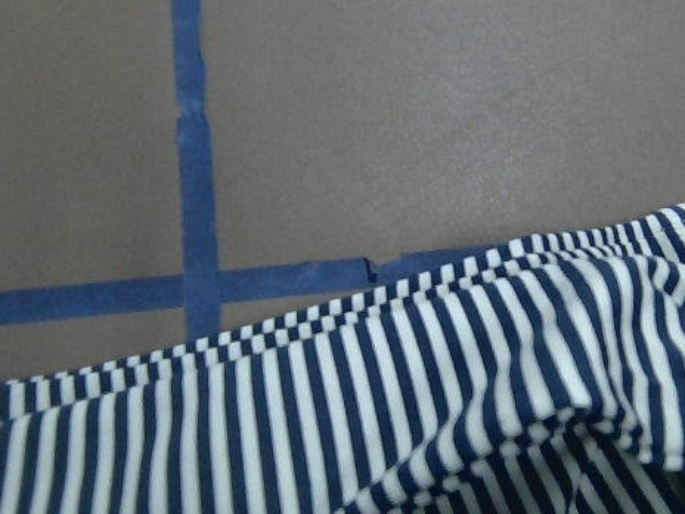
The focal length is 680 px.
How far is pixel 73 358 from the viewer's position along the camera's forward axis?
0.189 metres

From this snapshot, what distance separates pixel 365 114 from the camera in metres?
0.222

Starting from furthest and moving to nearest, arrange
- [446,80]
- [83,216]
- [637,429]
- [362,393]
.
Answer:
[446,80]
[83,216]
[362,393]
[637,429]

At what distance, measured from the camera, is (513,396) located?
15.1cm

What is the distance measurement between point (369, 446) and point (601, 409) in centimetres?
5.3

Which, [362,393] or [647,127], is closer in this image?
[362,393]

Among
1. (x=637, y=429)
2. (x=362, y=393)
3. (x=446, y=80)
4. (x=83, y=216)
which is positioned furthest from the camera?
(x=446, y=80)

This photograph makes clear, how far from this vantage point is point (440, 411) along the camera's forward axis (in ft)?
0.530

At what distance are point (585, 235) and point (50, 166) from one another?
16.3 centimetres

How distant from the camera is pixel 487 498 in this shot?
16.1 cm

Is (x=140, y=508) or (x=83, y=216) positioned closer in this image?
(x=140, y=508)

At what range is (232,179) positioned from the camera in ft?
0.695

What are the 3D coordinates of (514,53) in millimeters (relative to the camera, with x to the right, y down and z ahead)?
(58, -69, 232)

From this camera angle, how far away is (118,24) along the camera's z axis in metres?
0.233

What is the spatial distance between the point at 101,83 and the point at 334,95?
0.074m

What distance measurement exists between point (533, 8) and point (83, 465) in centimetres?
20.2

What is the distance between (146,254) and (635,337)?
135 millimetres

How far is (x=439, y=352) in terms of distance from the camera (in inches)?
6.70

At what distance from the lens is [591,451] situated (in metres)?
0.161

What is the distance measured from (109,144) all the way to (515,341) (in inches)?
5.37

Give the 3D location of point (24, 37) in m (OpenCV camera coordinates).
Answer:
(-0.102, -0.070, 0.230)

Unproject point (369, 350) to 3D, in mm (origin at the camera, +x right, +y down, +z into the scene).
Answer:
(7, 24, 174)
